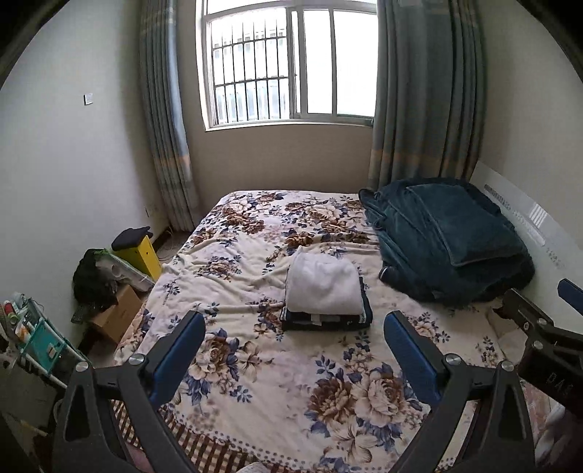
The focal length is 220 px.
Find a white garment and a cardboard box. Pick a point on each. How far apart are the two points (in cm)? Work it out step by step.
White garment: pixel (323, 283), depth ≈ 73.0 cm
Cardboard box: pixel (114, 321), depth ≈ 102.7 cm
Difference in the image plane ≈ 134.7 cm
Depth difference = 102.7 - 73.0 = 29.7 cm
Total distance = √(difference in the image plane² + depth difference²) = √(134.7² + 29.7²) = 137.9 cm
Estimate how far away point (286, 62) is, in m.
1.39
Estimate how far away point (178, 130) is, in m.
1.47
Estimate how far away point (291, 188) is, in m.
1.86
